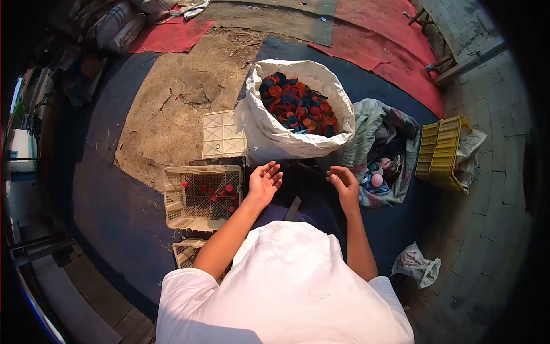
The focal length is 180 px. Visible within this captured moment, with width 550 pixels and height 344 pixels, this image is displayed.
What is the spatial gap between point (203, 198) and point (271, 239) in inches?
31.35

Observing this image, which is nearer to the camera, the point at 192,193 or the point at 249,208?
the point at 249,208

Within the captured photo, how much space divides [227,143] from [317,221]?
0.832 meters

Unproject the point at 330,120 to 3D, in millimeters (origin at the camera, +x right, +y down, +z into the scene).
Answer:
(255, -220, 683)

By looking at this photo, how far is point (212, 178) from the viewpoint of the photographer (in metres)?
1.026

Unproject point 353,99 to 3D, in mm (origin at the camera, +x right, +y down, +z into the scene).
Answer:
(827, -730, 1485)

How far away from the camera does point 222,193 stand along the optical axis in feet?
3.332

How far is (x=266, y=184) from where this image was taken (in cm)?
55.3

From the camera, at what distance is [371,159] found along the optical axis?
2.598 ft

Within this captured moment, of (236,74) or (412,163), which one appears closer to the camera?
(412,163)

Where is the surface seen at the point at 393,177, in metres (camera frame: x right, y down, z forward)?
(0.686, 0.022, 0.793)

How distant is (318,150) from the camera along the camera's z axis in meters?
0.551

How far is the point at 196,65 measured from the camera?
1.468 metres

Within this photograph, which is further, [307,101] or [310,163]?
[310,163]

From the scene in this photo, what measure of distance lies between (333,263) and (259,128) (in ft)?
1.454

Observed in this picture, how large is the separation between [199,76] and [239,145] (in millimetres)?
999

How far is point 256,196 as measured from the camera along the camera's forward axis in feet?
1.594

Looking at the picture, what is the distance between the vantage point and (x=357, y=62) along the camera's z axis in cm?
146.7

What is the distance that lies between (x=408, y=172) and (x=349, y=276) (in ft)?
2.604

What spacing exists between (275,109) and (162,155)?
1392 millimetres

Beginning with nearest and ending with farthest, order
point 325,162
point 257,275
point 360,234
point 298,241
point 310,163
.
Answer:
point 257,275 < point 298,241 < point 360,234 < point 325,162 < point 310,163

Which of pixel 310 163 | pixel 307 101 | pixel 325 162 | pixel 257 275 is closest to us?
pixel 257 275

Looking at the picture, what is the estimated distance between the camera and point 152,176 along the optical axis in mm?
1543
